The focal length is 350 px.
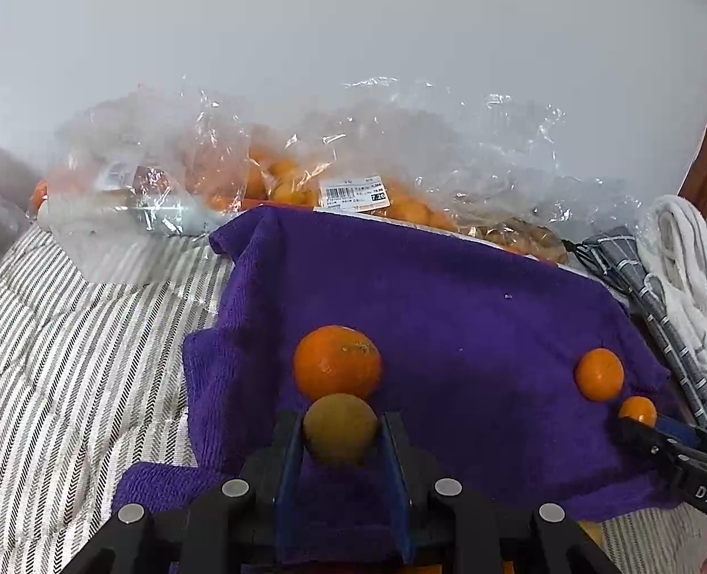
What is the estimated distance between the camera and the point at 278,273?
0.683ft

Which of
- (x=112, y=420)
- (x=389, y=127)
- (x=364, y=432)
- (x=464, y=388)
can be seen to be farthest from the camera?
(x=389, y=127)

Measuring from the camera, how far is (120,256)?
0.707 feet

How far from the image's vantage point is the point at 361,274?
0.241 m

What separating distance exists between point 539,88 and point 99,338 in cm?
48.9

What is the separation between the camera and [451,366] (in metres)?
0.200

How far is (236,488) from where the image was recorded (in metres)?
0.068

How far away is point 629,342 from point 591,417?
0.350 ft

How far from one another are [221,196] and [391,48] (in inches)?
9.16

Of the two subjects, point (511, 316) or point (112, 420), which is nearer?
point (112, 420)

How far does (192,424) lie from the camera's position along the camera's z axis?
11.0cm

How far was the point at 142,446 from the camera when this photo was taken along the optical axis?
124 mm

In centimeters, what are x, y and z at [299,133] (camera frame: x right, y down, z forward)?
(-4.9, -14.5, 30.1)

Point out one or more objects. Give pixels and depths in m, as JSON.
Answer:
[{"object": "small greenish-yellow fruit", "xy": [340, 427], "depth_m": 0.102}, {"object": "purple towel", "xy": [459, 309], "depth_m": 0.246}]

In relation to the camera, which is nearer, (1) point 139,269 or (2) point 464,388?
(2) point 464,388

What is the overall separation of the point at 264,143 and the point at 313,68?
10.0 cm

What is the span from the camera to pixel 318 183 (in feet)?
0.964

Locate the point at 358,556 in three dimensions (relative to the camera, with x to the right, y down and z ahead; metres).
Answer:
(0.002, 0.086, 0.087)
